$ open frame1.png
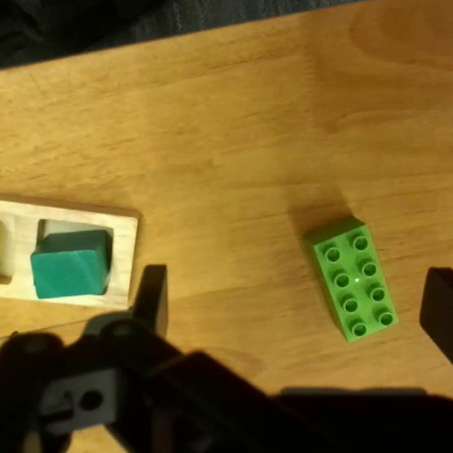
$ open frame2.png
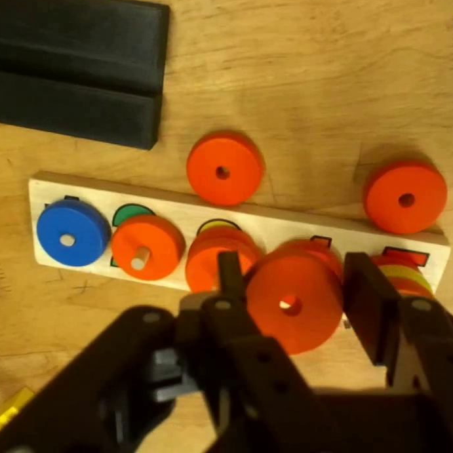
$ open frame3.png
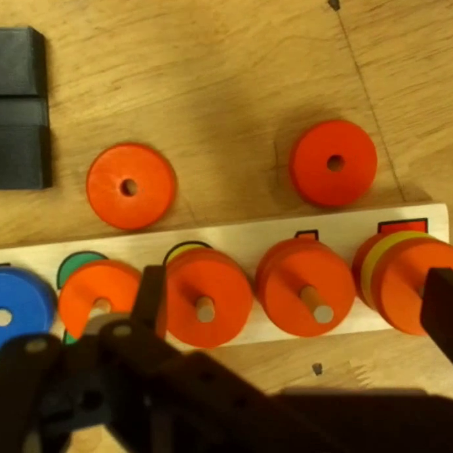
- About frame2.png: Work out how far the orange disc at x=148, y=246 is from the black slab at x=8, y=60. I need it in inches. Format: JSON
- {"result_in": 4.3}
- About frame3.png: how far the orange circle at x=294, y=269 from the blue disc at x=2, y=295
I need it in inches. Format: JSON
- {"result_in": 4.6}
